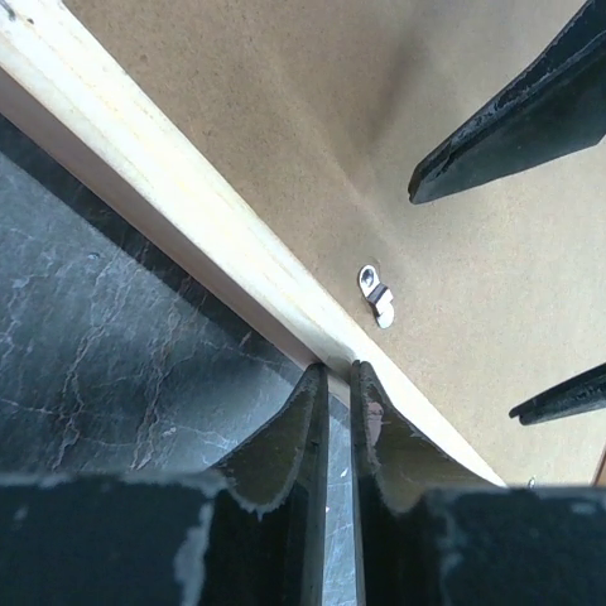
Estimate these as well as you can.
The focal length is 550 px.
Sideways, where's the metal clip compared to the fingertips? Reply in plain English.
Estimate: 11 mm right.
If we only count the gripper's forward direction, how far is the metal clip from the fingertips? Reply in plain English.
Approx. 26 mm.
